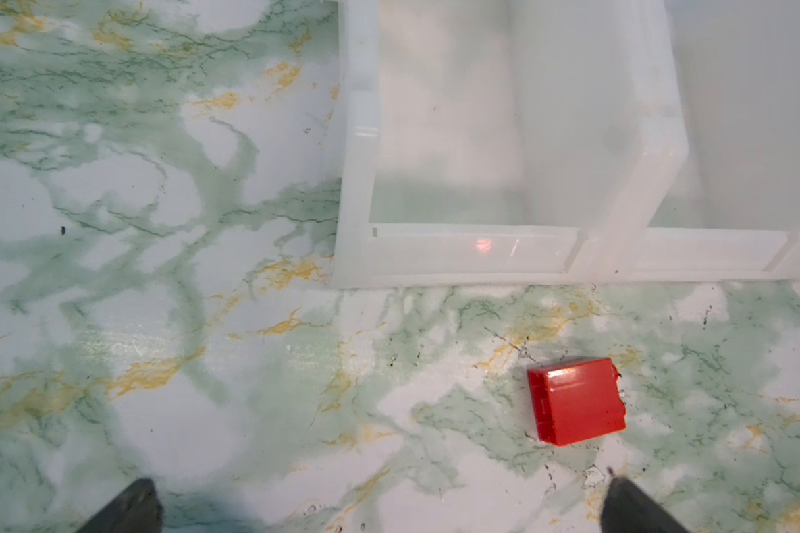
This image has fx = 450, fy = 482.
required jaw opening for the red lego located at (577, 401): 41mm
